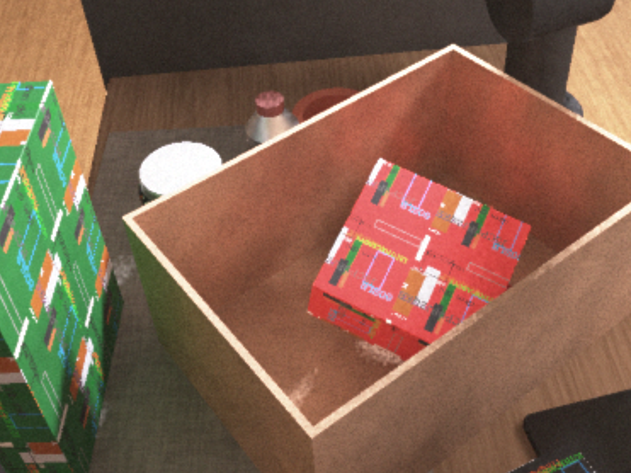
Which has more distance from the camera: pixel (264, 63) or the box at (414, 262)?
=> Pixel (264, 63) sits farther back.
What's the camera's distance to the phone at (628, 429) in cm? Roughly is fine.
=> Roughly 71 cm from the viewpoint.
How far off is pixel (303, 109) from the box at (414, 262) in cm? Roughly is fine.
=> My estimate is 33 cm.
the depth at pixel (582, 63) in cm? Roughly is fine.
=> Maybe 266 cm.
Estimate depth: pixel (528, 405). Use cm. Roughly is fine.
=> Roughly 74 cm.
